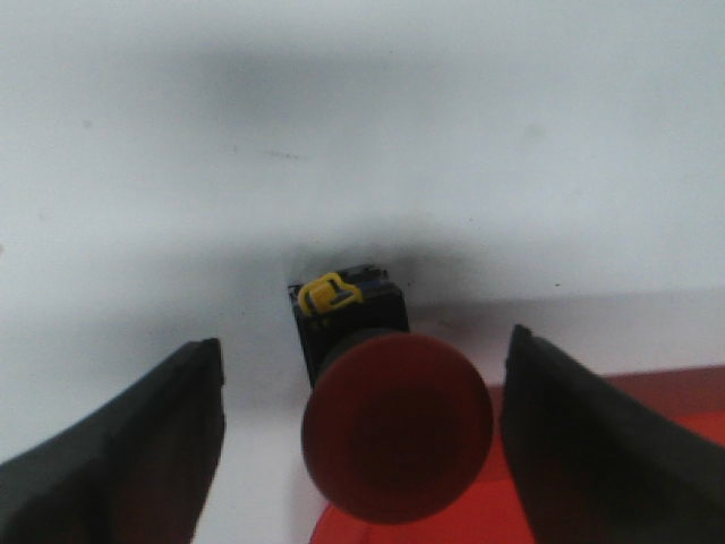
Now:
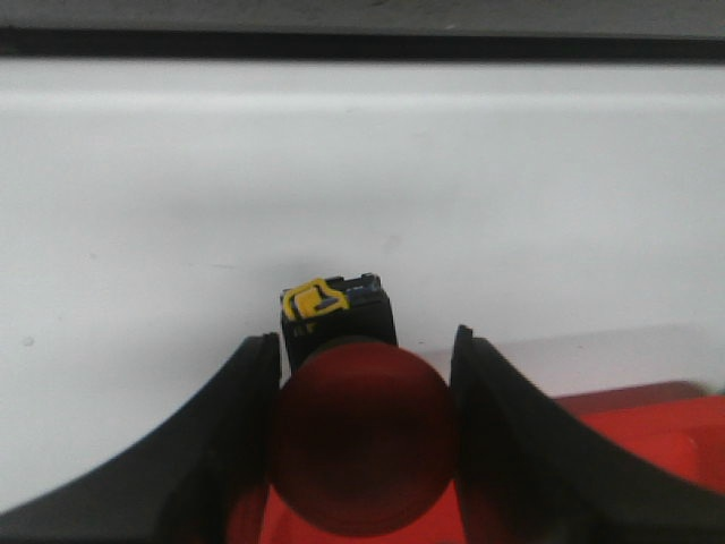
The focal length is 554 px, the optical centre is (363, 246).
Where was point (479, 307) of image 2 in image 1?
[642, 239]
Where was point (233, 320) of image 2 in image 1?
[297, 235]
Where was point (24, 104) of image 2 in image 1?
out of view
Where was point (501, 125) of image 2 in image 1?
out of view
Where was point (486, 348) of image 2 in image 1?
on the gripper
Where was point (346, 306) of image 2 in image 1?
moved
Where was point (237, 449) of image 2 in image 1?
on the gripper
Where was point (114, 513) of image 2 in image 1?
on the gripper
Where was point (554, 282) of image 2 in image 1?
out of view
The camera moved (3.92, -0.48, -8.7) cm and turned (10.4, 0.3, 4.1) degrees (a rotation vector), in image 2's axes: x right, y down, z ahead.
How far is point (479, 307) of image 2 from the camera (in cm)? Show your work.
Match in image 1: (642, 239)
Lens distortion: small
Without the rotation = (642, 239) rotated by (-10.4, -0.3, -4.1) degrees = (644, 320)
Parallax in x = 644 − 479 = 165 px
Pixels from centre = 644 − 363 = 281 px
Depth = (focal length × move right − pixels from centre × move ahead) / parallax = (554 × 3.92 − 281 × (-8.7)) / 165 = (2171.68 − (-2444.7)) / 165 = 4616.38 / 165 = 28.0 cm
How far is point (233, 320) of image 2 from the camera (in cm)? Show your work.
Match in image 1: (297, 235)
Lens distortion: small
Without the rotation = (297, 235) rotated by (-10.4, -0.3, -4.1) degrees = (296, 341)
Parallax in x = 296 − 233 = 63 px
Pixels from centre = 296 − 363 = -67 px
Depth = (focal length × move right − pixels from centre × move ahead) / parallax = (554 × 3.92 − (-67) × (-8.7)) / 63 = (2171.68 − 582.9) / 63 = 1588.78 / 63 = 25.2 cm
